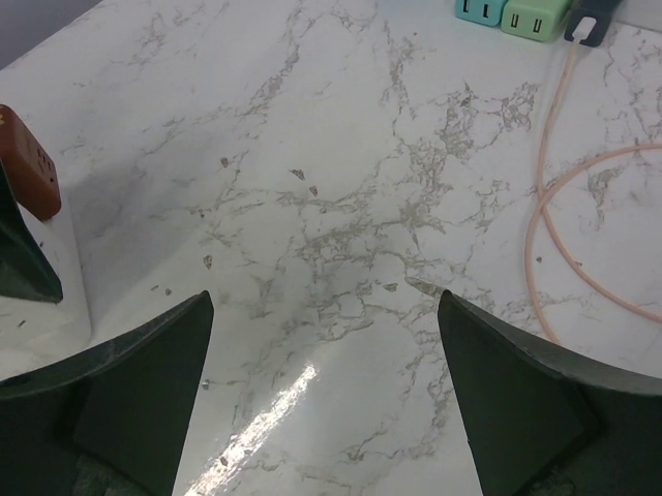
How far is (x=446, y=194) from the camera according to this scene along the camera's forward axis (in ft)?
0.912

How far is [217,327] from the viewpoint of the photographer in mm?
261

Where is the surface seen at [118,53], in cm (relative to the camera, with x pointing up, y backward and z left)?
(19.6, -40.0, 21.1)

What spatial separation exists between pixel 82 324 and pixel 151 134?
167 millimetres

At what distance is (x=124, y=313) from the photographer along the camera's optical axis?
0.275m

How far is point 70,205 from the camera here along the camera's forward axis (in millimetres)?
324

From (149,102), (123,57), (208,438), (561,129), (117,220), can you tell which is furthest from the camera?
(123,57)

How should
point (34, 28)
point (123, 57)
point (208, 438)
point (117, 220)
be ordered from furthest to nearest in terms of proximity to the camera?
point (34, 28), point (123, 57), point (117, 220), point (208, 438)

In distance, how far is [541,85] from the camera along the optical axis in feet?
1.005

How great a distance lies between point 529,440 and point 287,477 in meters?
0.171

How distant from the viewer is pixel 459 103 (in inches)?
12.21

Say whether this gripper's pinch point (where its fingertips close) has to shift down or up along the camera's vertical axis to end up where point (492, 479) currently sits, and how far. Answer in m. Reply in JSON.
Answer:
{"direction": "down", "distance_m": 0.039}

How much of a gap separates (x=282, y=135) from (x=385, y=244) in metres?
0.126

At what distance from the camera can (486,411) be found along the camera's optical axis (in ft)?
0.347

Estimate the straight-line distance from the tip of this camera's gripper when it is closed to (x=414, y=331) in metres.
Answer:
0.110

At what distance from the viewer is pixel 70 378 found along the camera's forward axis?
77 millimetres

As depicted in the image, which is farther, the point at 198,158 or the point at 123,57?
the point at 123,57

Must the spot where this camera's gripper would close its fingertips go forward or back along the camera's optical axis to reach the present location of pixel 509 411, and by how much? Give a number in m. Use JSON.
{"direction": "back", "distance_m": 0.056}

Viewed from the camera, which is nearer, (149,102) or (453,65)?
(453,65)

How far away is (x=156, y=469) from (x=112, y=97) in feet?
1.213

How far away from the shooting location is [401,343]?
240 millimetres

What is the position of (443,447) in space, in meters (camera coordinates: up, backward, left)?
(-0.106, -0.213, -0.061)

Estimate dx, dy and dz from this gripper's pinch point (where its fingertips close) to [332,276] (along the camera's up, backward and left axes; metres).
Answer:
(0.003, -0.116, -0.004)

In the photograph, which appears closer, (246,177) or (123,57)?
(246,177)

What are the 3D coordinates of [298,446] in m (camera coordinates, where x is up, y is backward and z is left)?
(-0.110, -0.224, 0.017)

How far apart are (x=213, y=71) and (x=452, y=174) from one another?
0.236 meters

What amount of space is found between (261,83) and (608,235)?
0.948 ft
